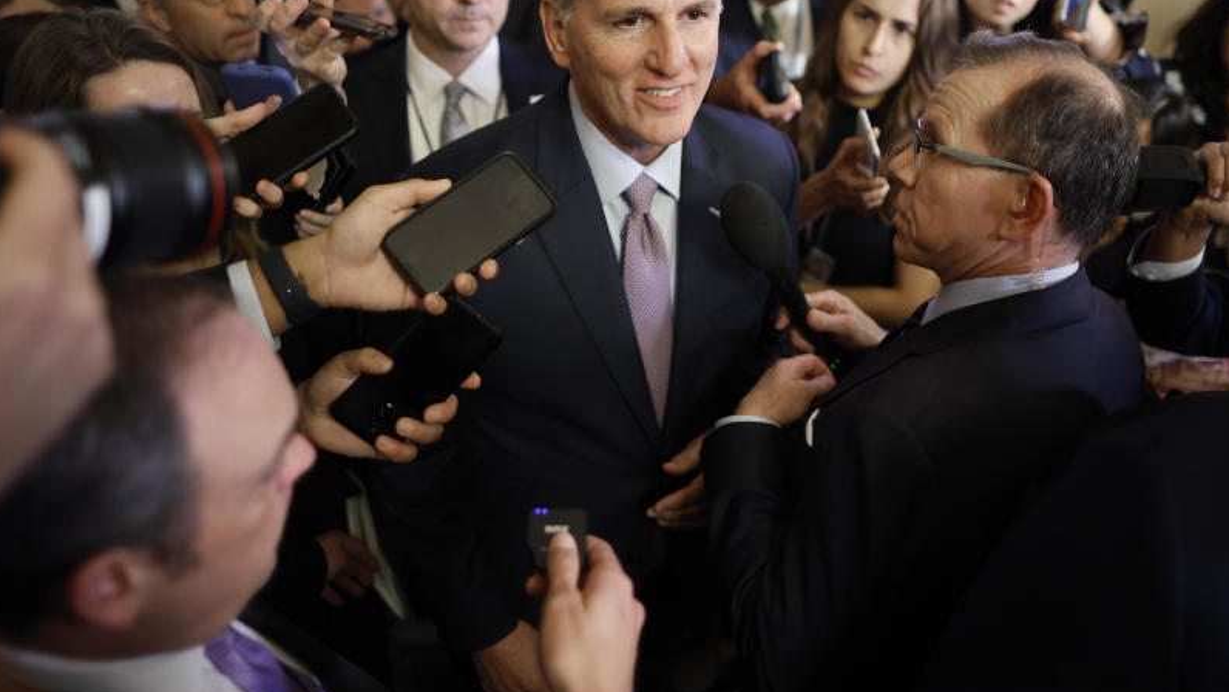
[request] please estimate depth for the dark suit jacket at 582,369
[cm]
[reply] Depth: 94.1 centimeters.
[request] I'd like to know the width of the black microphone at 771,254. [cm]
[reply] It's about 4.7 centimeters across.
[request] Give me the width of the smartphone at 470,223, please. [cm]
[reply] I'd estimate 6.1 centimeters.
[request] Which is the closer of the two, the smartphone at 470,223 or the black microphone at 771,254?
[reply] The closer one is the smartphone.
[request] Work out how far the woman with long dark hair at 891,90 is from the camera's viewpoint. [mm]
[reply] Somewhere near 1559 millimeters.
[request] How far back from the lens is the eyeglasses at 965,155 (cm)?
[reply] It's about 84.5 centimeters away.
